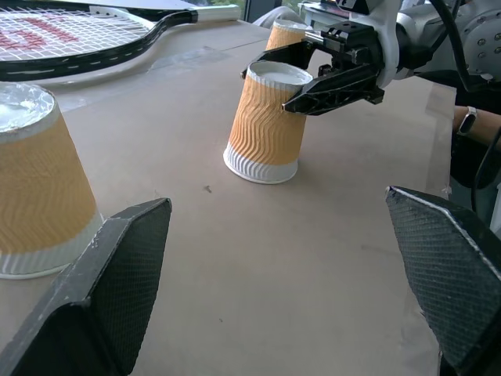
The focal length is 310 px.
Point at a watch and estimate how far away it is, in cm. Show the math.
Location: (466, 124)
Edge pixels: (462, 135), (474, 108)
Apparent span = sqrt((474 - 462)^2 + (135 - 108)^2) = 30 px
True span: about 5.9 cm
Distance = focal length * true span / apparent span = 310 * 5.9 / 30 = 61.0 cm
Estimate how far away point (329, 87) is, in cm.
23.5
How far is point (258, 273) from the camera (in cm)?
19.3
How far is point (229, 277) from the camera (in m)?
0.187
